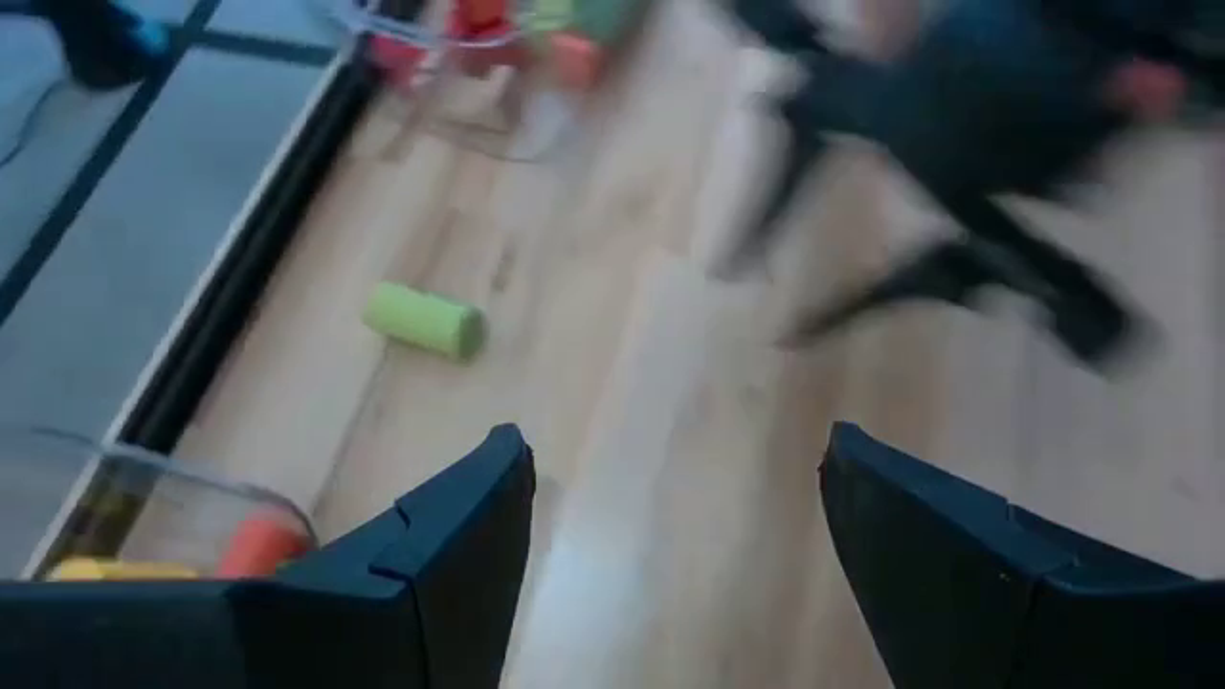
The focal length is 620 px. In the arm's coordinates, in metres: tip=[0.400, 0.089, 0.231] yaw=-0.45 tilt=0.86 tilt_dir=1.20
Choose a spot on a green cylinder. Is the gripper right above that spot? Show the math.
Green cylinder: pixel (414, 316)
Spot straight below the gripper: (683, 607)
Gap right in the picture ≈ -0.146 m
Gap up in the picture ≈ 0.152 m
Picture right, in the arm's axes = (cos(yaw), sin(yaw)) = (cos(-0.45), sin(-0.45)) = (0.900, -0.435)
Picture up, in the arm's axes = (-sin(yaw), cos(yaw)) = (0.435, 0.900)
Move = gap right × picture right + gap up × picture up = -0.146 × (0.900, -0.435) + 0.152 × (0.435, 0.900) = (-0.065, 0.200) m
Goal = tip + move = (0.400, 0.089) + (-0.065, 0.200) = (0.335, 0.289) m
Distance to move = √((-0.065)² + 0.200²) = 0.210 m
Lined up (within 0.02 m)? 0.210 ≥ 0.02, so no
